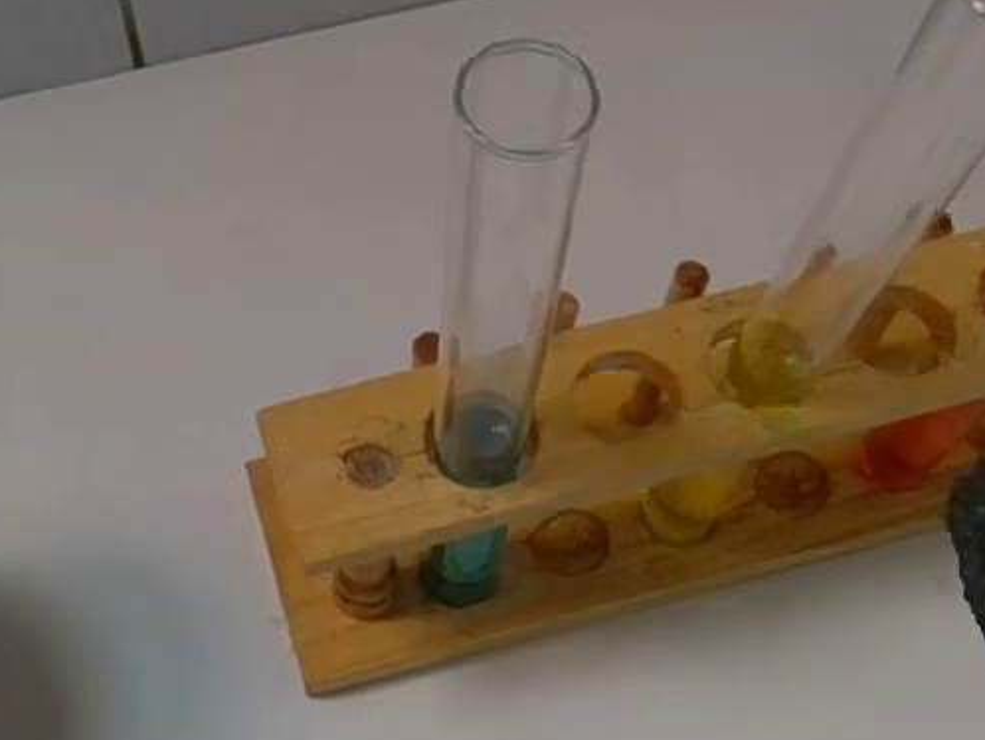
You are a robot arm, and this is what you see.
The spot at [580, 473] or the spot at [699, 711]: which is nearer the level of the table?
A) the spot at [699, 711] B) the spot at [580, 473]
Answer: A) the spot at [699, 711]
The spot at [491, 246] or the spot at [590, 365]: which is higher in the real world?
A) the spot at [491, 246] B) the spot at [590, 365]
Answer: A) the spot at [491, 246]
